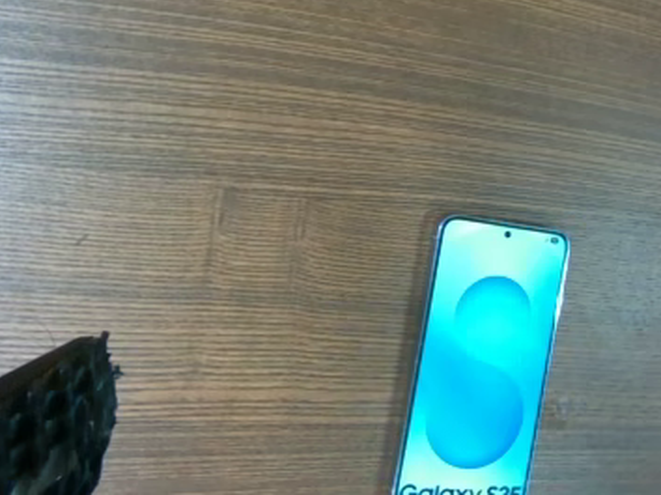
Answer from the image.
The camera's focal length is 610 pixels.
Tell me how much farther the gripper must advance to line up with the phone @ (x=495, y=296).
16.5 cm
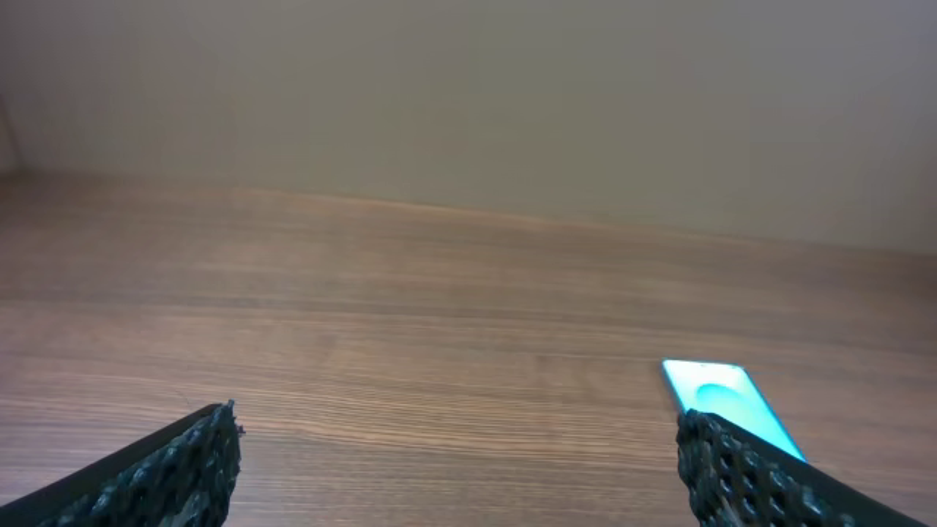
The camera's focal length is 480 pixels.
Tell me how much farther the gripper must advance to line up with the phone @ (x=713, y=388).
21.7 cm
